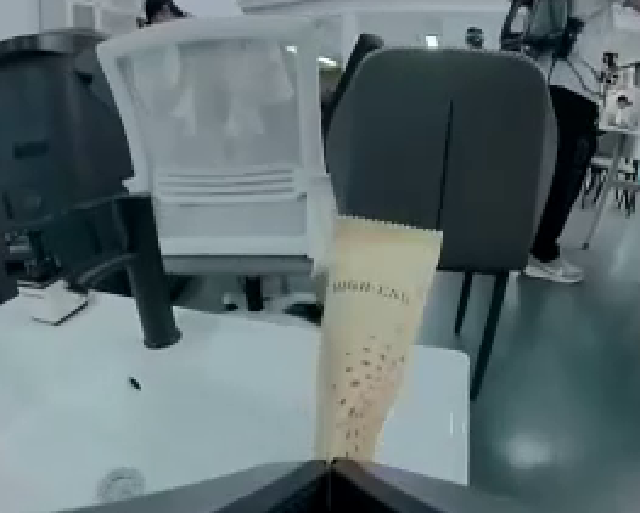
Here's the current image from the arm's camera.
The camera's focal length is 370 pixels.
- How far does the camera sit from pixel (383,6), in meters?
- 4.90 m from the camera.
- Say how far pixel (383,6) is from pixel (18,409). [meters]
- Looks like 6.19 m.
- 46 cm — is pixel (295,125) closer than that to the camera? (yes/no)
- no
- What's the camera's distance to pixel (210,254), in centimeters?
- Roughly 79 cm from the viewpoint.
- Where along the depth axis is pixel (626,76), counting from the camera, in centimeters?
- Roughly 397 cm from the viewpoint.
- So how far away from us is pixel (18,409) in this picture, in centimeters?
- Roughly 31 cm from the viewpoint.
